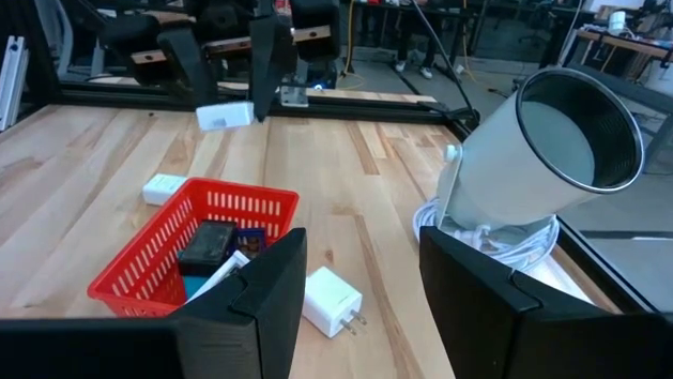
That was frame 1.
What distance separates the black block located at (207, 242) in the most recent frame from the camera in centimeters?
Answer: 30.5 cm
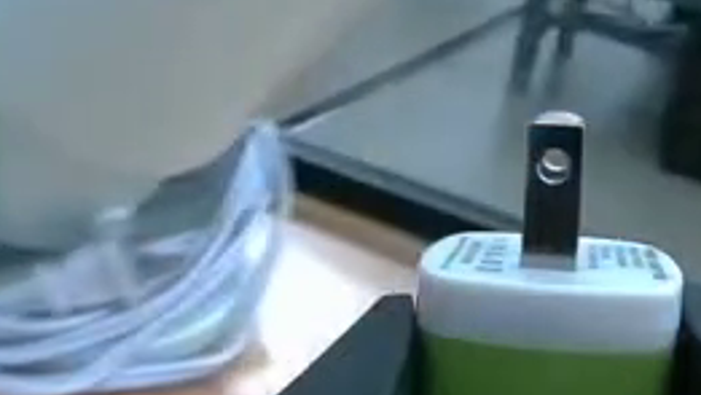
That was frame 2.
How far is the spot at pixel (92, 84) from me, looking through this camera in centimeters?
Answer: 24.1 cm
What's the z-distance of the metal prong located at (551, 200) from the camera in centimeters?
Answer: 9.6 cm
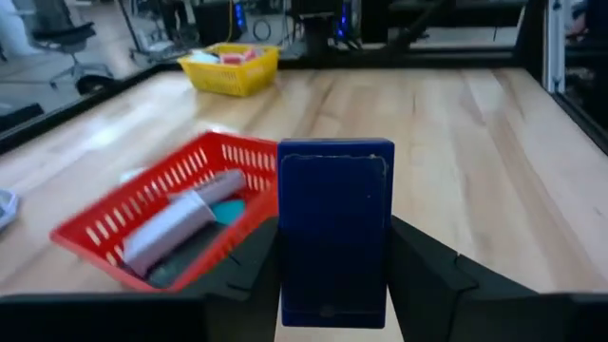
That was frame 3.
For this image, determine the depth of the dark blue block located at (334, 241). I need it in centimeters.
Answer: 9.1 cm
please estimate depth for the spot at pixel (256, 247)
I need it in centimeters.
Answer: 7.9 cm
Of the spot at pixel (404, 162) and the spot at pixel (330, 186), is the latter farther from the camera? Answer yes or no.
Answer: No
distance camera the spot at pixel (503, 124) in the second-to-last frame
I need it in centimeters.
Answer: 279.3 cm
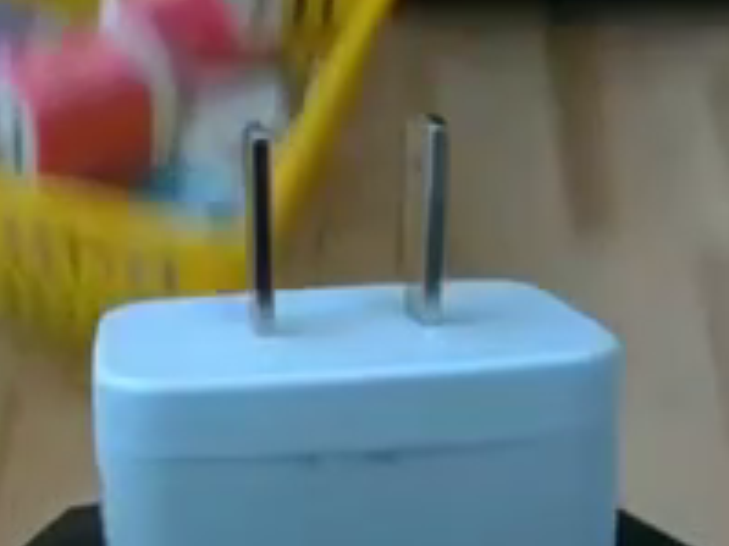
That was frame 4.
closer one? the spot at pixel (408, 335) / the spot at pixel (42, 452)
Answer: The spot at pixel (408, 335)
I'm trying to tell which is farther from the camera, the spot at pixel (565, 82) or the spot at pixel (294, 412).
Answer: The spot at pixel (565, 82)
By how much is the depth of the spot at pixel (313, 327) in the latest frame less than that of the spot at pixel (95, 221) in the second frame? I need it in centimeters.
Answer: 20.1 cm
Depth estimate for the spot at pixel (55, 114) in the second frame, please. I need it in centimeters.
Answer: 24.9 cm
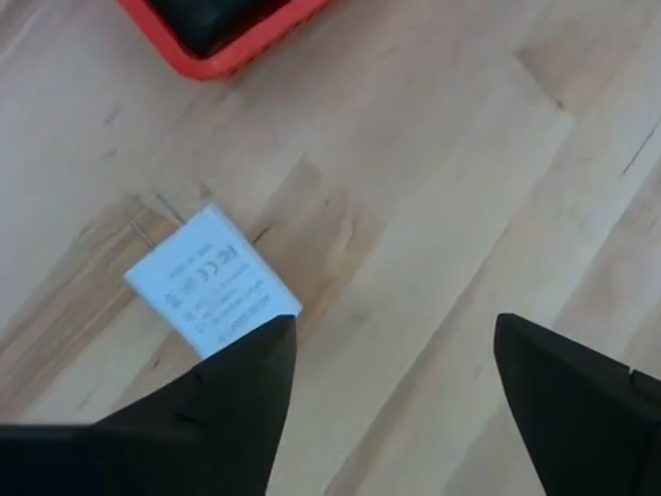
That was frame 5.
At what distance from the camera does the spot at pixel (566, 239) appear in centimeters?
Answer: 20.1 cm
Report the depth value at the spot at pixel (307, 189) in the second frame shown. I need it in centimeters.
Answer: 41.0 cm
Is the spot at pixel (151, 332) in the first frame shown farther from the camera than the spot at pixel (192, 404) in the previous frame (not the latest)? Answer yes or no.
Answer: No
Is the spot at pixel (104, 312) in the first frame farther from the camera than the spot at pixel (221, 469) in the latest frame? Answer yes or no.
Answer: Yes
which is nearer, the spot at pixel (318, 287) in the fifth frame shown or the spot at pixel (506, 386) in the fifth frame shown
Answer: The spot at pixel (506, 386) in the fifth frame shown
